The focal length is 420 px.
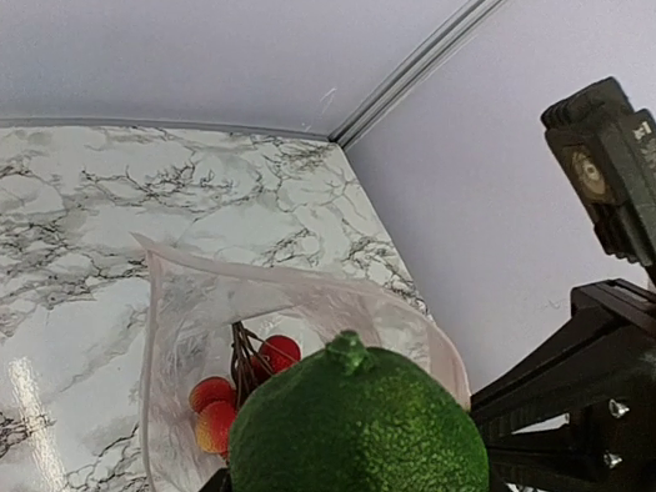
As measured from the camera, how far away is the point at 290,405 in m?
0.072

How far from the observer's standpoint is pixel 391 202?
748 millimetres

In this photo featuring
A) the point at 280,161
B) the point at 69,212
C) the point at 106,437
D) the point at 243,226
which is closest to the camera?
the point at 106,437

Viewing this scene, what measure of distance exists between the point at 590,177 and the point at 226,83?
525 mm

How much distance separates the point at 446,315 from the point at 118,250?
0.525 metres

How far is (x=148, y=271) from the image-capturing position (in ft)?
1.319

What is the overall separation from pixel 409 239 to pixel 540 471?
62.6 centimetres

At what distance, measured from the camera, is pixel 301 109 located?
2.206ft

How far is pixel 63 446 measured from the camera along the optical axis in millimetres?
265

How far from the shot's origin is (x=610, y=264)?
50.2 centimetres

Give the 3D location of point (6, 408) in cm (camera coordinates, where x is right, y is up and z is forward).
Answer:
(-25.6, -12.3, 25.0)

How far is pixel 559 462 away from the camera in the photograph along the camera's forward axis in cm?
11.6

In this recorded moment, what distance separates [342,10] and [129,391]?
51.2cm

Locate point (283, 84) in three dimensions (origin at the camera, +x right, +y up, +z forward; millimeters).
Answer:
(-68, 241, 596)

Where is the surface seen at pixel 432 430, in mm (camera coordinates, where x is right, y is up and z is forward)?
(18, -33, 68)

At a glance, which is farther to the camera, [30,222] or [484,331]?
[484,331]

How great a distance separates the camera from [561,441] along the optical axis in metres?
0.126

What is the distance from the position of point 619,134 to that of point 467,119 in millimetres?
592

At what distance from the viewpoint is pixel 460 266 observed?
66.9 centimetres

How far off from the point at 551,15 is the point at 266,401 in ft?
2.225

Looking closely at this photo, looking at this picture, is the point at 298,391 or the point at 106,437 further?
the point at 106,437

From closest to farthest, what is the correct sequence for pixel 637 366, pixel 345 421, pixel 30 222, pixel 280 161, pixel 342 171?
pixel 345 421 → pixel 637 366 → pixel 30 222 → pixel 280 161 → pixel 342 171

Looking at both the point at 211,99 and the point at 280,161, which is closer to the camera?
the point at 211,99
